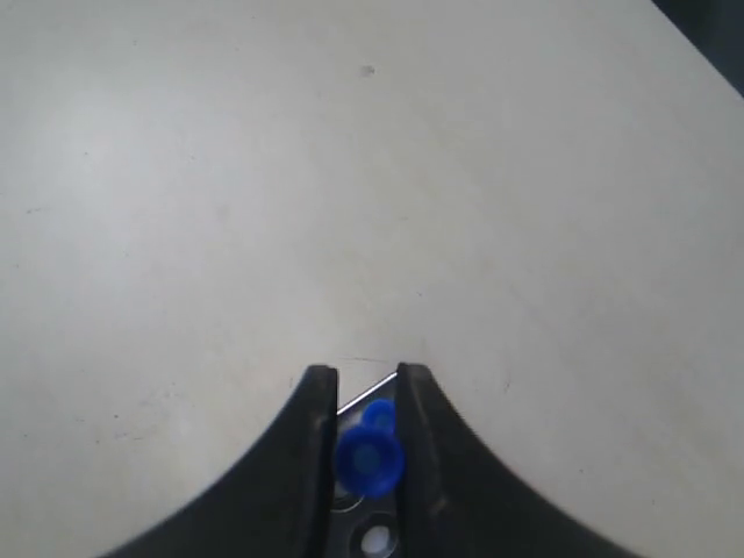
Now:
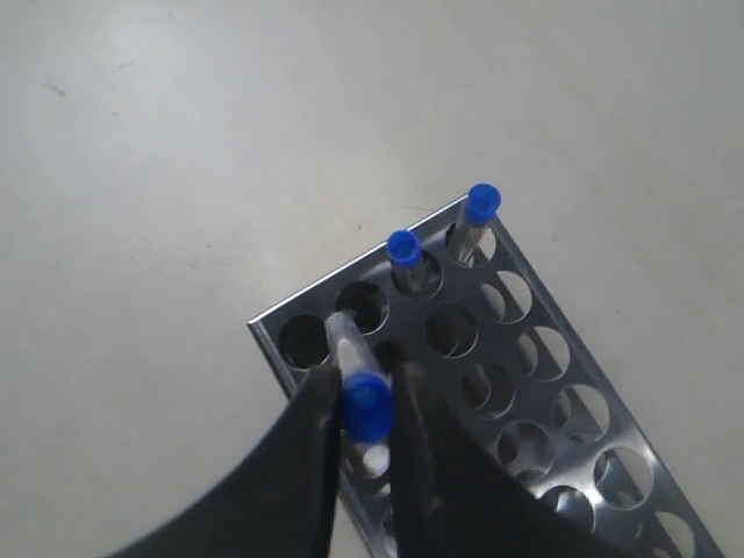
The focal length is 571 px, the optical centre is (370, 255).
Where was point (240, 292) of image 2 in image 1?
[151, 470]
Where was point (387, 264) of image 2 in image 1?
hidden
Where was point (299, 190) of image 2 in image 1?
[222, 341]
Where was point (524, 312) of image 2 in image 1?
hidden
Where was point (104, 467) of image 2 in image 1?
out of view
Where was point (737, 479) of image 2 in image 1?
out of view
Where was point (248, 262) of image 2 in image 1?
[161, 432]
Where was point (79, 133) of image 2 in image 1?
out of view
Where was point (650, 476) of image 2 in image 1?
out of view
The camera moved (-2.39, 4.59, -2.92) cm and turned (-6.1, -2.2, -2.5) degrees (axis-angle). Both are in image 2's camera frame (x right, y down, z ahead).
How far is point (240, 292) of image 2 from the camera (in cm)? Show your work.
In image 1: (151, 470)
Lens distortion: small
Corrected for the turn = (151, 470) rotated by (6.1, 2.2, 2.5) degrees = (175, 392)
Shift in y = 392 - 292 = 100 px
Pixels from centre = 392 - 255 = 137 px
Depth = (focal length * move down - pixels from centre * move ahead) / shift = (571 * 4.59 - 137 * (-2.92)) / 100 = (2620.89 - (-400.04)) / 100 = 3020.93 / 100 = 30.2 cm
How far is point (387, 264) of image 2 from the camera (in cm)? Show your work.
In image 1: hidden, so can't triangulate
Depth: about 22.8 cm
